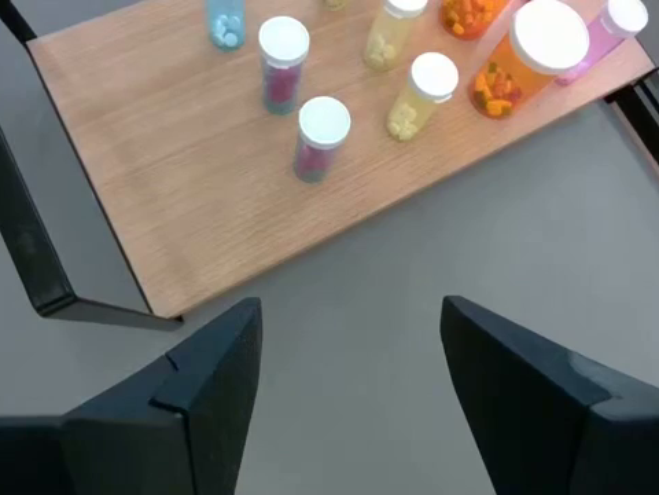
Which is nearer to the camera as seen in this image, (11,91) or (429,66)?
(429,66)

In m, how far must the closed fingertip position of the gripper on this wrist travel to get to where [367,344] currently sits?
0.208

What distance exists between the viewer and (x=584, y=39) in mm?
261

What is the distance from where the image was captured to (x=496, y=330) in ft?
0.288

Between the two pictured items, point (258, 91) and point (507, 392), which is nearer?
point (507, 392)

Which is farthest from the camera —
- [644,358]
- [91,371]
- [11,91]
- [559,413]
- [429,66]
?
[644,358]

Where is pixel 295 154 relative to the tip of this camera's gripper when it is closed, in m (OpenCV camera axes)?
(-0.027, -0.072, 0.149)

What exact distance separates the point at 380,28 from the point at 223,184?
13.4cm

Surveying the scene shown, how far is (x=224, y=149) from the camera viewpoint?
0.903 ft

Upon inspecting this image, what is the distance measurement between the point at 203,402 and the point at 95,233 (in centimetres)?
27.4

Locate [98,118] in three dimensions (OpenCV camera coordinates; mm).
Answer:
(-141, -78, 267)

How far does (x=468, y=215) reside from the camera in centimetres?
34.5

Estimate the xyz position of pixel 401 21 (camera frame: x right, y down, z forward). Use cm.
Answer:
(4.1, -13.0, 25.8)

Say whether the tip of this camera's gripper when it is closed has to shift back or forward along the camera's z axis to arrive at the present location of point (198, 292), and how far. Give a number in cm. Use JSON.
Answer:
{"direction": "forward", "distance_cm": 14.6}

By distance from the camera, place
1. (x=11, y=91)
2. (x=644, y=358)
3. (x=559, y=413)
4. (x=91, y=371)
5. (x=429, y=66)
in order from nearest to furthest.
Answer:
(x=559, y=413) < (x=429, y=66) < (x=91, y=371) < (x=11, y=91) < (x=644, y=358)

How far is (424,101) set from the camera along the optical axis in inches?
9.61

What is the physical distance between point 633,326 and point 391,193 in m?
0.222

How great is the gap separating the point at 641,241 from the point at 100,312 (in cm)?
39.3

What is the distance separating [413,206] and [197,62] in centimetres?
18.1

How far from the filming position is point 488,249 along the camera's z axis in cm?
34.1

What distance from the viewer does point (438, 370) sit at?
0.315 metres

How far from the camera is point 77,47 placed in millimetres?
274

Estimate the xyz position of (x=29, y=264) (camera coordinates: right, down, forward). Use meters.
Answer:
(-0.082, 0.005, 0.119)

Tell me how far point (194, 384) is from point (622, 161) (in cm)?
41.9

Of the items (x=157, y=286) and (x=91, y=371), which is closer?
(x=157, y=286)

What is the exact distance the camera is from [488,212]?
348mm

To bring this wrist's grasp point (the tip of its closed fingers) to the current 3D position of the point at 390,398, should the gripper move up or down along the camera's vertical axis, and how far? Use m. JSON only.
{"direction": "down", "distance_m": 0.083}
